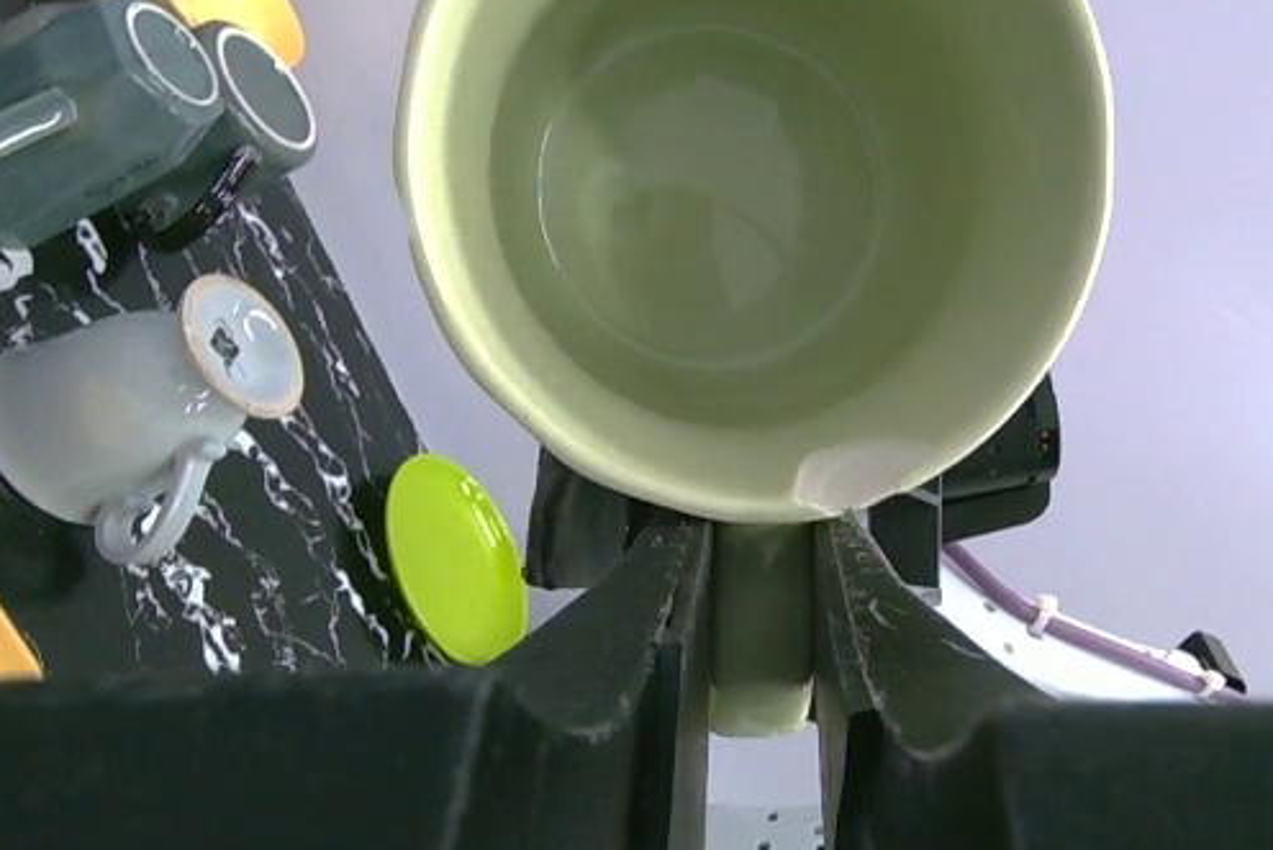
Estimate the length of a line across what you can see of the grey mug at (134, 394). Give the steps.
True size ≈ 12.1 cm
Edges: (38, 507), (235, 278)
Size in the image = sqrt((235 - 38)^2 + (507 - 278)^2) = 302 px
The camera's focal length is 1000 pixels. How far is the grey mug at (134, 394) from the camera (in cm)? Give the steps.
Distance from the camera = focal length * true size / size in the image = 1000 * 12.1 / 302 = 40.1 cm
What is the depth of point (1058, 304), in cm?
12.4
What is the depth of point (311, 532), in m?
0.561
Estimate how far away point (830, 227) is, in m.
0.151
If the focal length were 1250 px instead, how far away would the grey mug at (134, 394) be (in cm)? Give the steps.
Distance from the camera = focal length * true size / size in the image = 1250 * 12.1 / 302 = 50.1 cm
